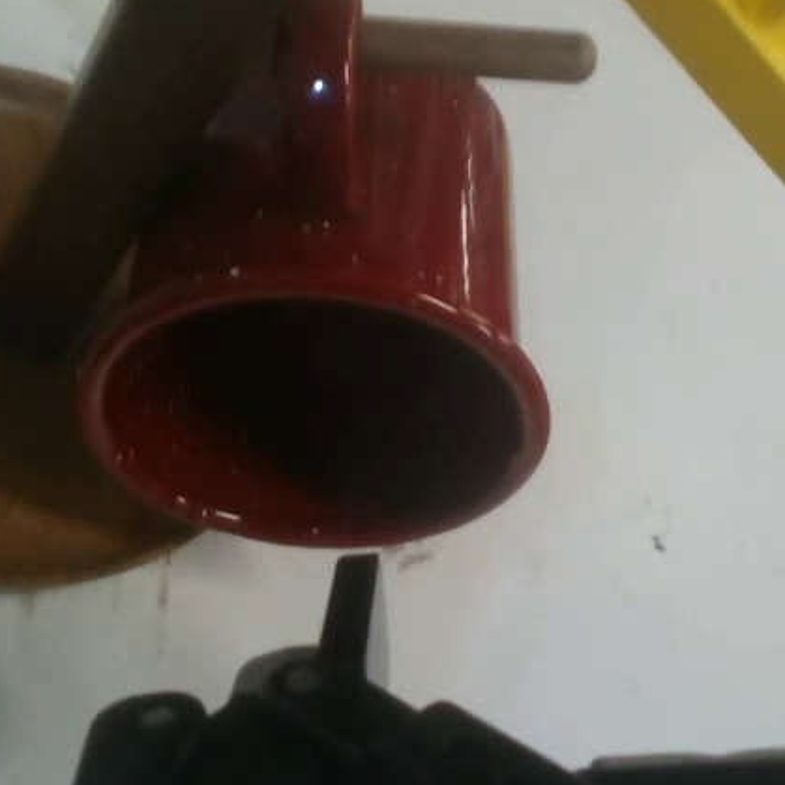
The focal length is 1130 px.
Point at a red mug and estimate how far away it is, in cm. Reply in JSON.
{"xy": [308, 375], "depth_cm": 31.1}
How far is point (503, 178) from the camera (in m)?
0.26
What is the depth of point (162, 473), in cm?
26.2
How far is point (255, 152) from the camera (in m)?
0.23
